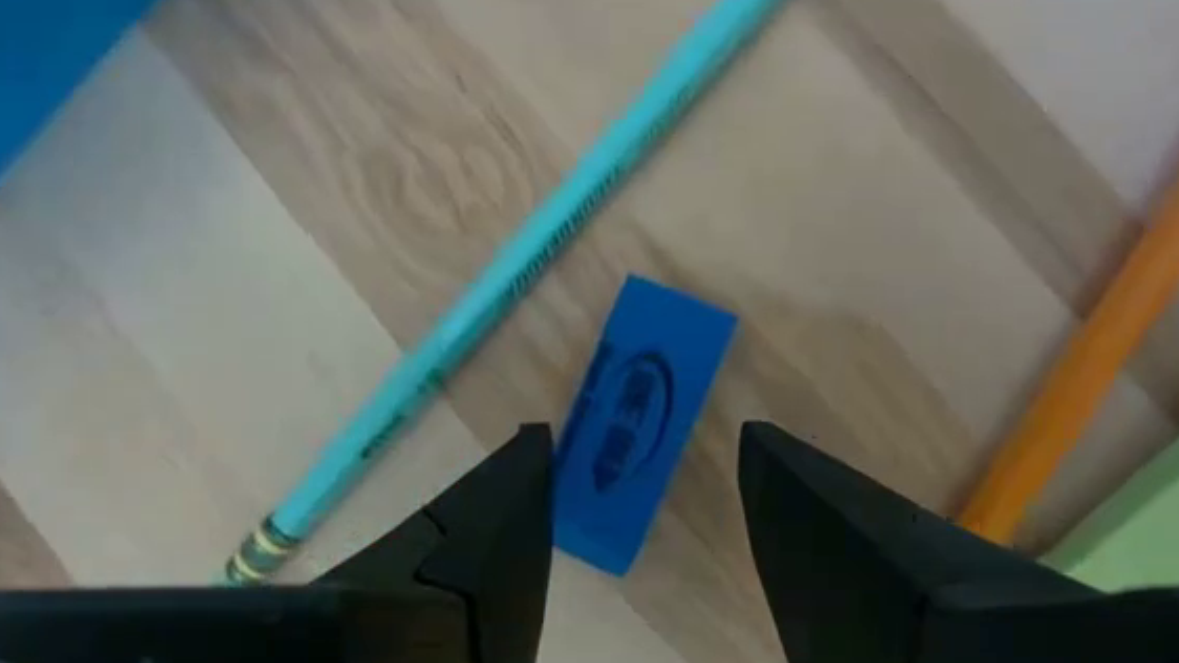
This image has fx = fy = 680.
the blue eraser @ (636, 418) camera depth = 116 millimeters
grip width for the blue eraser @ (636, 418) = 20 millimeters
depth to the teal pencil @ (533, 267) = 122 millimeters
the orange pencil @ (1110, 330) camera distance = 104 millimeters
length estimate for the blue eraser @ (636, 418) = 50 millimeters
